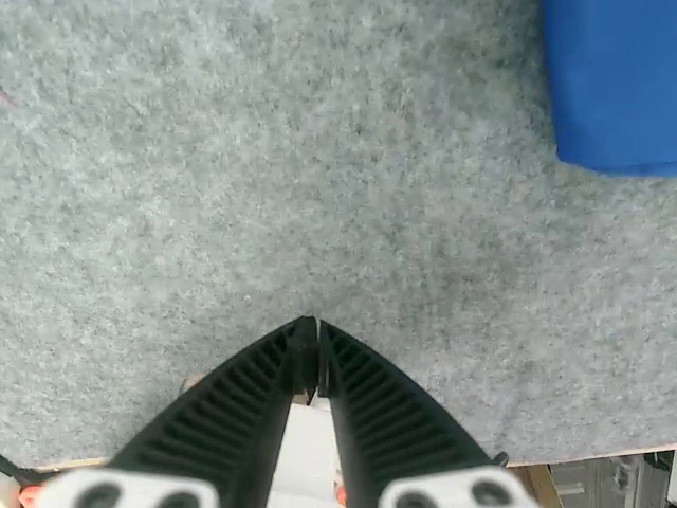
What distance is the spot at pixel x=551, y=383 from the camera at, in millimeters? A rough figure will do. Digits only.
Answer: 241
In this picture, how far from the camera is the spot at pixel x=328, y=476, in millimeters? A rough figure will do. Digits only.
Answer: 236
The spot at pixel x=551, y=383 is how far from the spot at pixel x=177, y=447, in millimeters? A rough figure will do. Digits only.
Answer: 208
What depth would a depth sensor at the camera report for the blue shirt at x=614, y=79, in millimeters? A rough figure will do. Digits only.
Answer: 150
Now find how far the blue shirt at x=614, y=79 is from the spot at pixel x=501, y=381. (Unit: millimeters) A rough figure will do. Digits only.
Answer: 151
When you look at this photo, can you tell me which of the two, the spot at pixel x=386, y=289 or the spot at pixel x=359, y=145, is positioned farther away from the camera that took it?
Answer: spot at pixel x=386, y=289
Depth of the spot at pixel x=501, y=381 from the viewer, in millimeters? A rough figure will do. Digits only.
Answer: 242
